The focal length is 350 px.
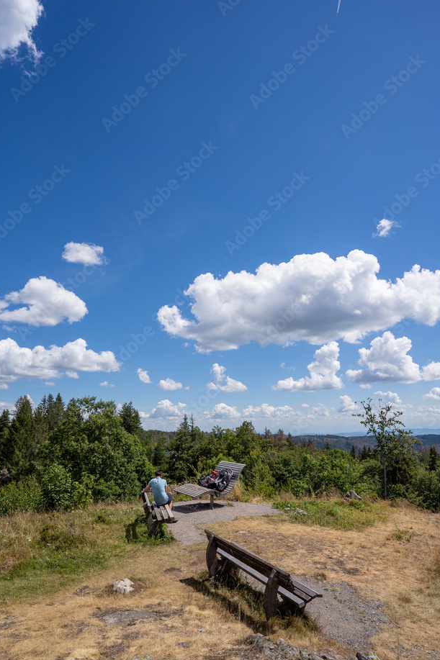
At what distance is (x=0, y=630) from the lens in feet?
13.6

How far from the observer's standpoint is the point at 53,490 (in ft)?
34.9

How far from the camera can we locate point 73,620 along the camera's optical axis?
14.4 feet

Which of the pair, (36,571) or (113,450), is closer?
(36,571)

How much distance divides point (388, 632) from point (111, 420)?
15595 millimetres

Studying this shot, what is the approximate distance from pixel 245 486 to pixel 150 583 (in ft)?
38.6

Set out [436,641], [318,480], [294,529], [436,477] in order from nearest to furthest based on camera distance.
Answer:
[436,641] → [294,529] → [318,480] → [436,477]

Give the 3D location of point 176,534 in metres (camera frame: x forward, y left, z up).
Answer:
(8.43, 1.07, -5.09)

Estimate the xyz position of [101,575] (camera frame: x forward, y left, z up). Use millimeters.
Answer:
(5966, 2081, -4343)

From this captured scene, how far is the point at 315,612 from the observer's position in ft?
16.3

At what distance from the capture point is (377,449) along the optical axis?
945 inches

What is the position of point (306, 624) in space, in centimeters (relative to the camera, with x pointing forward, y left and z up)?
(447, -111, -386)

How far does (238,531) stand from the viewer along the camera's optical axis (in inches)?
341

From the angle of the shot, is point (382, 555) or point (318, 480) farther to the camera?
point (318, 480)

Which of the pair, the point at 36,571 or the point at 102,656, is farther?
the point at 36,571

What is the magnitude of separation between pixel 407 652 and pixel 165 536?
17.4 feet

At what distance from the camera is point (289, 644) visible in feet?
12.7

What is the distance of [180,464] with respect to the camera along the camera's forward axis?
46.6 meters

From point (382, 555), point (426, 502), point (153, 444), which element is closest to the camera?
point (382, 555)

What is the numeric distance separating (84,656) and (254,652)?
5.85ft

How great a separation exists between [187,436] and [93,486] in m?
36.2

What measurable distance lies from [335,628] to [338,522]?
557cm

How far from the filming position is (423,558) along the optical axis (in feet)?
23.4
